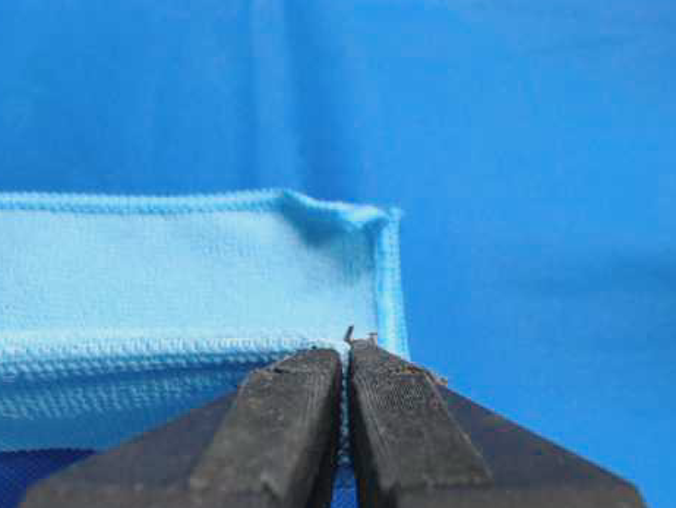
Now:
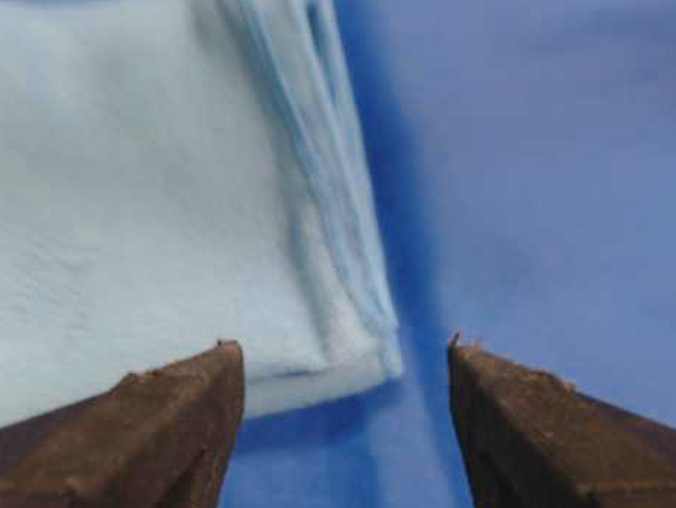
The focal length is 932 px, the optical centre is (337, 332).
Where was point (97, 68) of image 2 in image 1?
out of view
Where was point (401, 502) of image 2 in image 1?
out of view
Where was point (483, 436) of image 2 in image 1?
on the gripper
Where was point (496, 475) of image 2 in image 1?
on the gripper
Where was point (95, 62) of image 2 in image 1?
out of view
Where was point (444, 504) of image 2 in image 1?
out of view
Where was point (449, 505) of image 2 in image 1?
out of view
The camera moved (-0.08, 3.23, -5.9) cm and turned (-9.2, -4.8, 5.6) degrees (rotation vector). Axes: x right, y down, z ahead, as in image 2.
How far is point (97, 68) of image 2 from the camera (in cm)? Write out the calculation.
Same point in image 1: out of view, so can't triangulate
Estimated depth ≈ 29.1 cm
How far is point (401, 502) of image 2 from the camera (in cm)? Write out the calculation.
Same point in image 1: out of view, so can't triangulate
Estimated depth ≈ 26.3 cm
